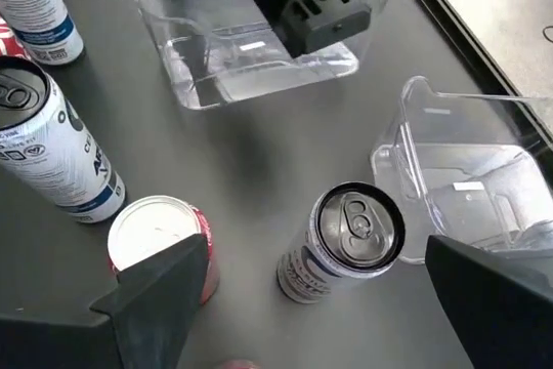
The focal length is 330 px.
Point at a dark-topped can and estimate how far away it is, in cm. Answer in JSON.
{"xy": [20, 121], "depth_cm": 18.3}
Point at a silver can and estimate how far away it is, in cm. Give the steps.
Pixel: (348, 245)
Endpoints: (305, 225), (381, 273)
Apparent span = √((381 - 305)² + (273 - 225)²) = 90 px
True span ≈ 5.0 cm
Depth = focal length × true span / apparent span = 330 × 5.0 / 90 = 18.3 cm
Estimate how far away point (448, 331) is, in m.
0.333
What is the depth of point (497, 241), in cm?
38.4
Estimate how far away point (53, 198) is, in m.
0.253
